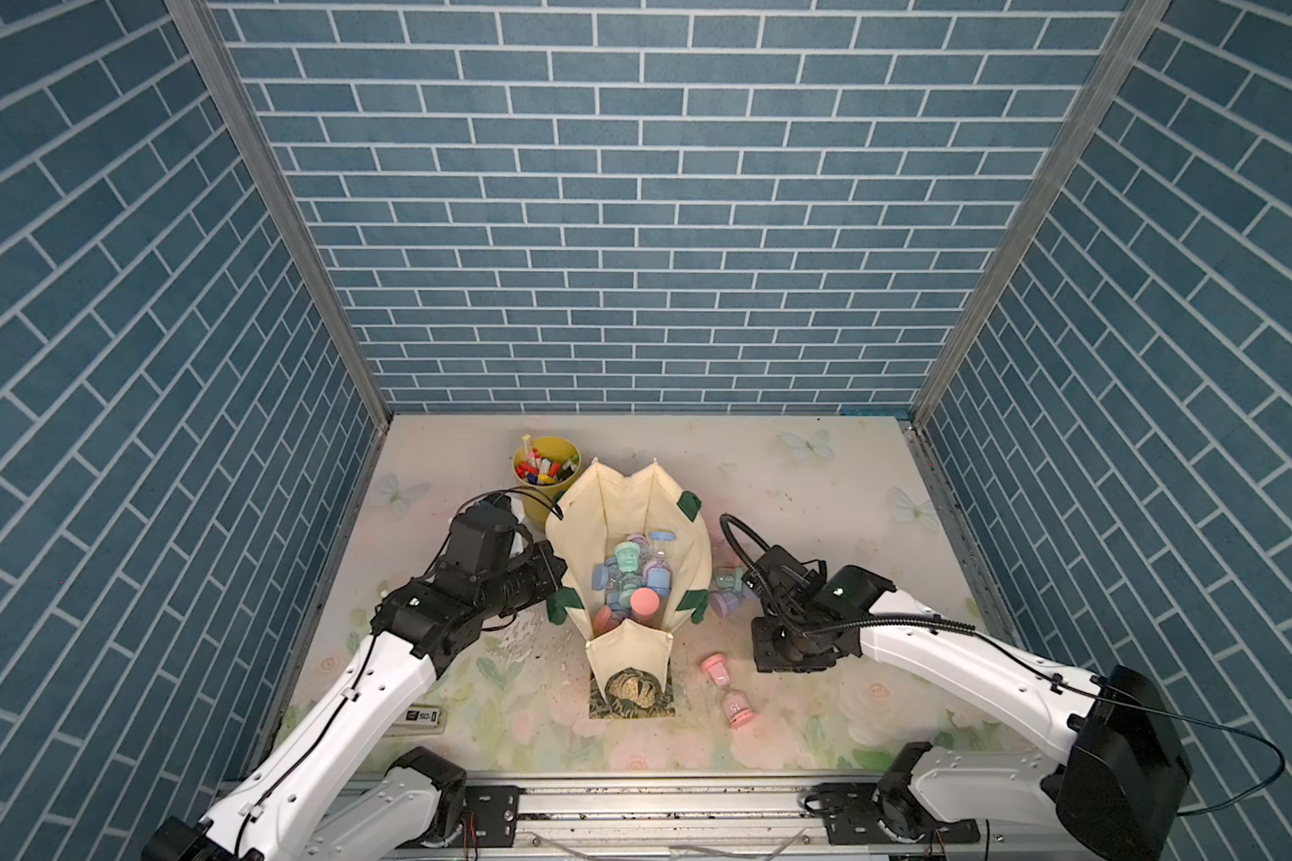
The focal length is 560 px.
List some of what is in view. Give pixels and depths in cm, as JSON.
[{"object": "green hourglass", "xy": [627, 552], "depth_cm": 92.8}]
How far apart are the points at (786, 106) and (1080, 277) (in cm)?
50.2
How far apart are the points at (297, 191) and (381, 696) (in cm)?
82.0
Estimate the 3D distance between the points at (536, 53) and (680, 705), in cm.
94.0
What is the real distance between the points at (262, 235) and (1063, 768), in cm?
117.5
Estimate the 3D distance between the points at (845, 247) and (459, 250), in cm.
66.9
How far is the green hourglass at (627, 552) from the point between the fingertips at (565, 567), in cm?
17.1
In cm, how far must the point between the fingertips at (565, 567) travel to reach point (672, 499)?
19.6
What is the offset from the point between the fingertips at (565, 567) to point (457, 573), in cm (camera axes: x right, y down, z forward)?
-8.6, -3.2, -20.6
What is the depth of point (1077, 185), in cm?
84.8
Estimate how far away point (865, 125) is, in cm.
82.5
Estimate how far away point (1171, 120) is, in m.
0.694
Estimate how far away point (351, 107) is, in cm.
80.7
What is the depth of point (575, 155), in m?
0.854
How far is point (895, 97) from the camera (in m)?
0.799
